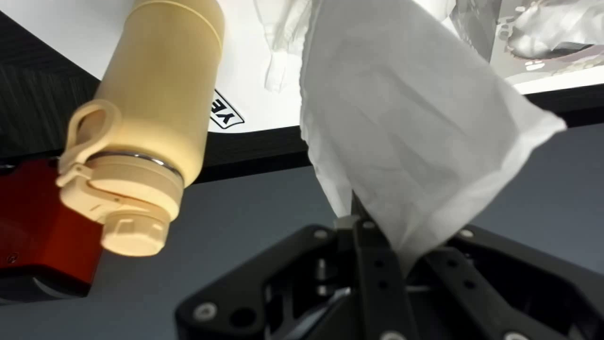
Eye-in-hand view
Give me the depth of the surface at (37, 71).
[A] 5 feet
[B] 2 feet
A

